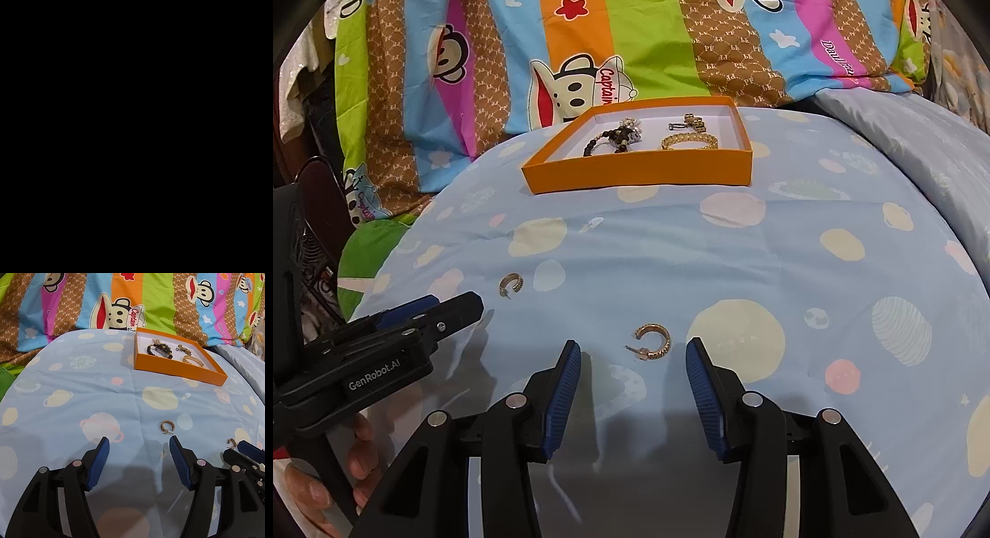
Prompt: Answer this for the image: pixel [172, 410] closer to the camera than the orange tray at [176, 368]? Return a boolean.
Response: True

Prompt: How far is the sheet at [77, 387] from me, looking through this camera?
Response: About 172 mm

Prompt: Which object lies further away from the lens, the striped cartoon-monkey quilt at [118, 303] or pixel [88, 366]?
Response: The striped cartoon-monkey quilt at [118, 303]

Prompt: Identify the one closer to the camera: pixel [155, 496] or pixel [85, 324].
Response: Pixel [155, 496]

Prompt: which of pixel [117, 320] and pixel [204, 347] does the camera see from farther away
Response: Pixel [204, 347]

